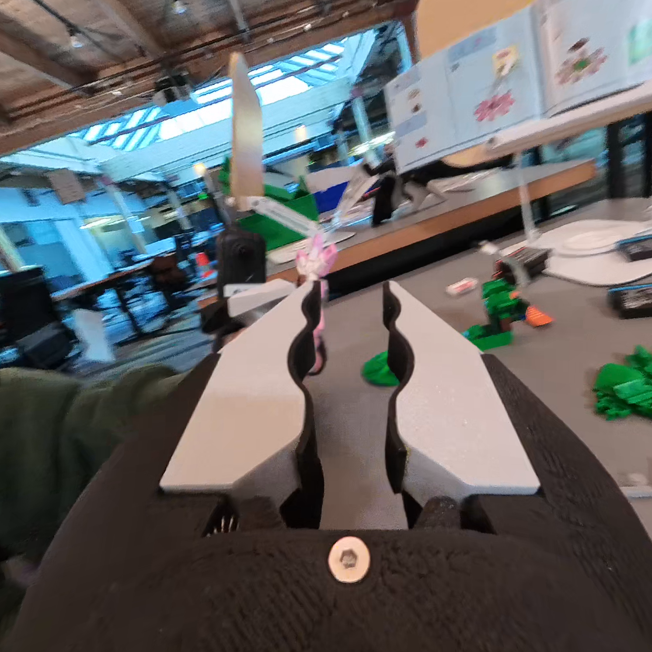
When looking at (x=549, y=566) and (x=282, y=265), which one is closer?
(x=549, y=566)

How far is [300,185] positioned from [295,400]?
0.938m

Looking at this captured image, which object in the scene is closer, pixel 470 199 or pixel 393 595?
pixel 393 595

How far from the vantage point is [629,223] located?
44.9 cm

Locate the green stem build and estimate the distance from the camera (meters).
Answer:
(499, 309), 0.301 meters

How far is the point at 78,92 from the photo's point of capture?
16.709 ft

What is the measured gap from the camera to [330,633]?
0.147ft

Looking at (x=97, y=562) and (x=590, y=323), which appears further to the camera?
(x=590, y=323)

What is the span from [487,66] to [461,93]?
3.8cm

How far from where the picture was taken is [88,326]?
3072 mm

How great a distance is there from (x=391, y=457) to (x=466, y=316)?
353 mm

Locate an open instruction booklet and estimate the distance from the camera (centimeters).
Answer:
(569,64), 34.5 centimeters

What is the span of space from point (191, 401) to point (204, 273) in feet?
10.772

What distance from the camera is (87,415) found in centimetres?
31.0

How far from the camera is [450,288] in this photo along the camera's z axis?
18.02 inches

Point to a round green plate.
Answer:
(380,371)

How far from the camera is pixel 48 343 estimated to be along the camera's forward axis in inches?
96.34

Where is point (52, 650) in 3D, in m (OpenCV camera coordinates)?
(-0.035, 0.041, 0.049)

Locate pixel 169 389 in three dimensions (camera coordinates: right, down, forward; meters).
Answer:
(-0.129, 0.052, 0.307)

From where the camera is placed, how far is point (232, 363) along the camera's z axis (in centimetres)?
9.4
